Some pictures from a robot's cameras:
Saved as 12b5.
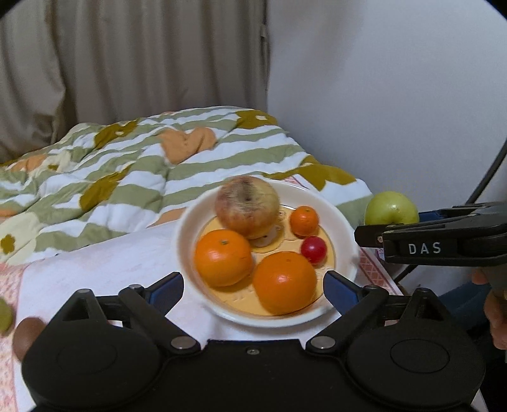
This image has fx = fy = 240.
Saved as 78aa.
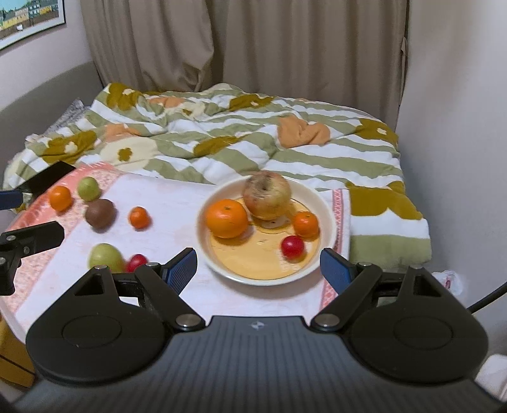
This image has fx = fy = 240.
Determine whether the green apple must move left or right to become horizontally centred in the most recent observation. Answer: right
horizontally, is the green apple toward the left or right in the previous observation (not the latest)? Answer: right
